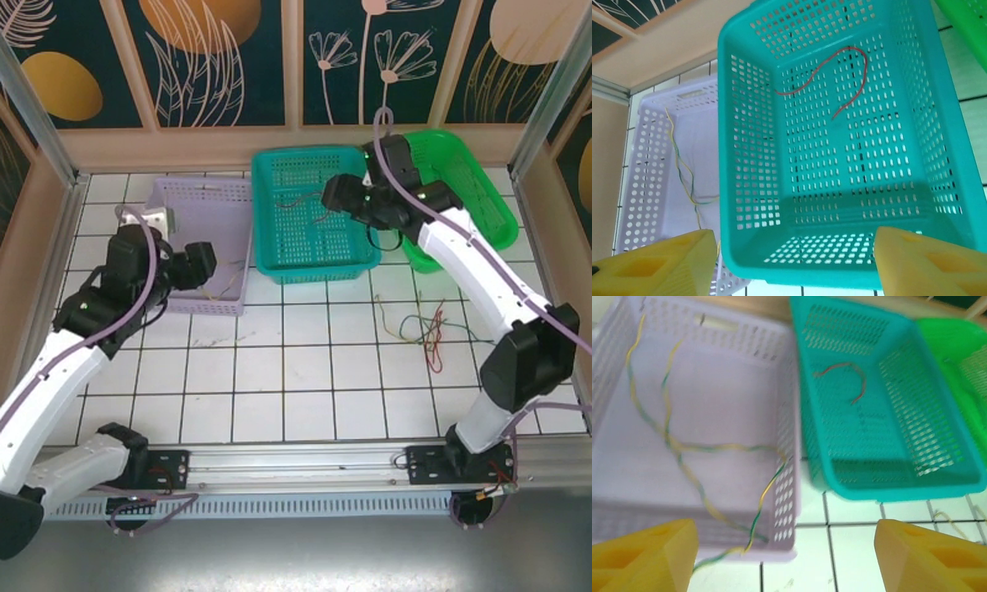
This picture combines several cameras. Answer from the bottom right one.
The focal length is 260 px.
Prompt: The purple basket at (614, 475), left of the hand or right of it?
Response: left

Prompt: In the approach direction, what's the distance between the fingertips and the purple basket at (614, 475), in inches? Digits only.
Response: 7.3

